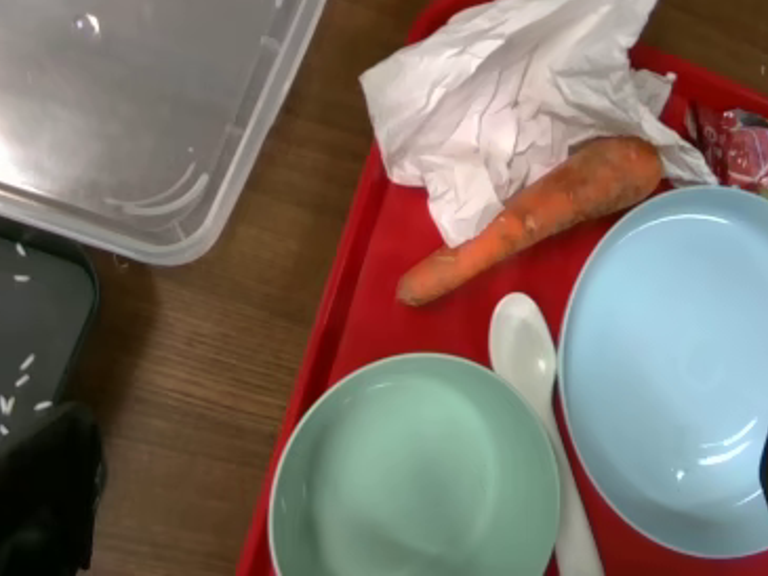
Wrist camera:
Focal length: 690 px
Query: Which side edge, left or right, could the red snack wrapper at (x=758, y=158) reach only after the longer sideways trip?
A: right B: left
Result: B: left
Query: To slide the orange carrot at (x=609, y=175) away from the centre of the photo, which side of it should you push on, right or left?
A: right B: left
Result: B: left
Query: To move the orange carrot at (x=609, y=175) onto the spot of the red snack wrapper at (x=758, y=158) by the shortest path, which way does it go in the image, left or right?
A: left B: right
Result: B: right
Query: With sorted(objs, key=lambda o: o.x), would the white tissue at (x=514, y=85) appear before or after a detection at the image's centre column?
A: after B: before
Result: A: after
Query: Going by the picture, should the pale blue plate at (x=712, y=320) be shifted left or right to make it less off-centre?
A: right B: left
Result: B: left
